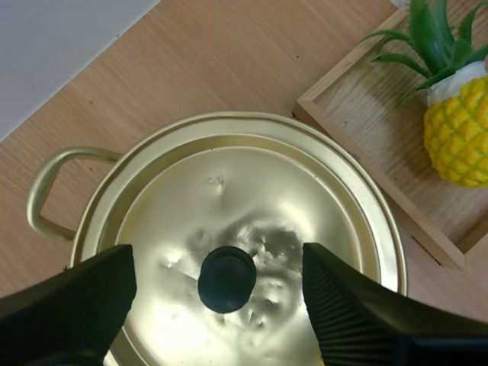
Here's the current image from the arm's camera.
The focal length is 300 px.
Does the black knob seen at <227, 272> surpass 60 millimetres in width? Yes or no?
no

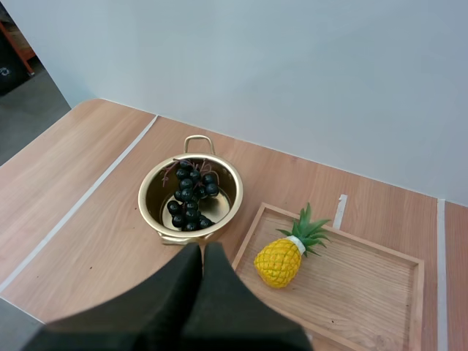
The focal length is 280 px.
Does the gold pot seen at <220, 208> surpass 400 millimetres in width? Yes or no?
no

